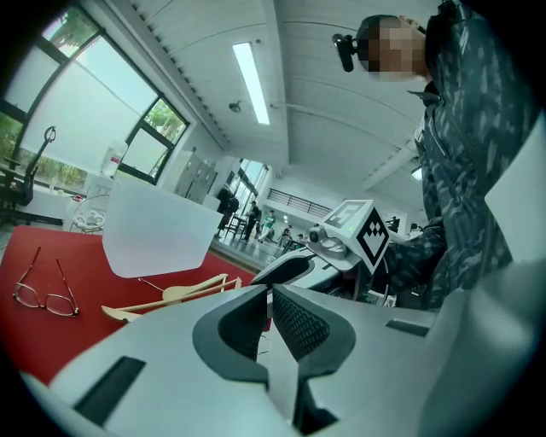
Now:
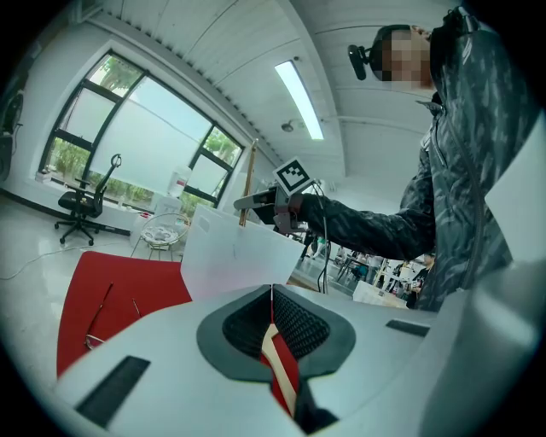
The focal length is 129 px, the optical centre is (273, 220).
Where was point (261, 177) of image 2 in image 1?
[204, 157]
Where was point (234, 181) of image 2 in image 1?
[174, 159]
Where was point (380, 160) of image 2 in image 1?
[322, 151]
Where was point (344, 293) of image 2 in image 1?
hidden
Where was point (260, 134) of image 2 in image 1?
[208, 111]
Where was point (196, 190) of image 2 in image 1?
[132, 169]
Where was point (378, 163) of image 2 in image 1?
[320, 154]
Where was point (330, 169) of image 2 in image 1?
[275, 155]
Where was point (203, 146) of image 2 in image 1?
[144, 119]
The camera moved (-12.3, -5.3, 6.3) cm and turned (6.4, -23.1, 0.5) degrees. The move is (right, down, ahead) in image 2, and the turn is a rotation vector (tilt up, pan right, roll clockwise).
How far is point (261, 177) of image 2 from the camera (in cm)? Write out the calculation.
In image 1: (204, 157)
Lens distortion: too large to triangulate
Estimated depth ~ 354.7 cm
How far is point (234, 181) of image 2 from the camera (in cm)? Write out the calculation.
In image 1: (174, 159)
Lens distortion: too large to triangulate
Estimated depth ~ 290.2 cm
